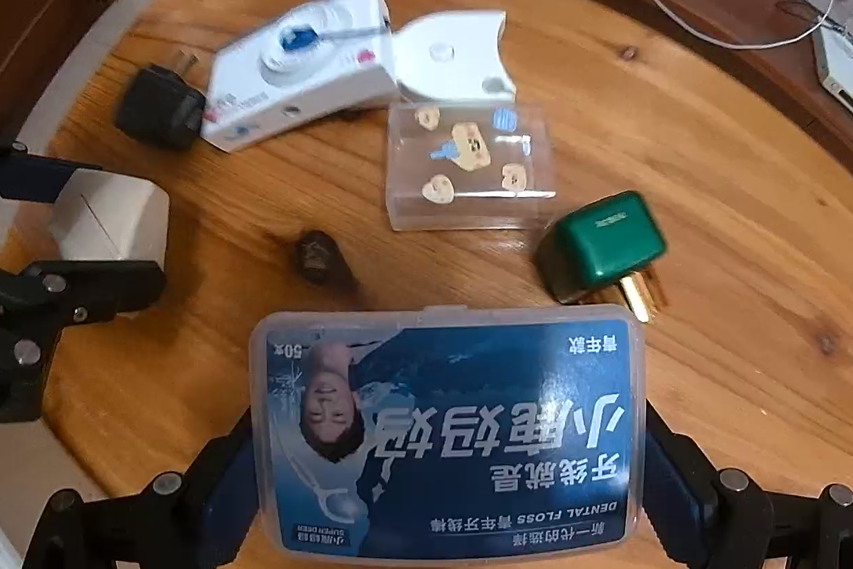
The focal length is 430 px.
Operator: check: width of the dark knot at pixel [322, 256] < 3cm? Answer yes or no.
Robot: yes
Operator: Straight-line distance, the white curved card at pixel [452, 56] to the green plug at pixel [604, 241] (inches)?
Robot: roughly 3.9in
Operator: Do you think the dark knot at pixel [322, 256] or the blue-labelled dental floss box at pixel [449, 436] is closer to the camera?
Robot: The blue-labelled dental floss box is closest.
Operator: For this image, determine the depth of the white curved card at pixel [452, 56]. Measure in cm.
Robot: Approximately 16.3cm.
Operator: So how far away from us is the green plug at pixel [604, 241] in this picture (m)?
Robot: 0.127m.
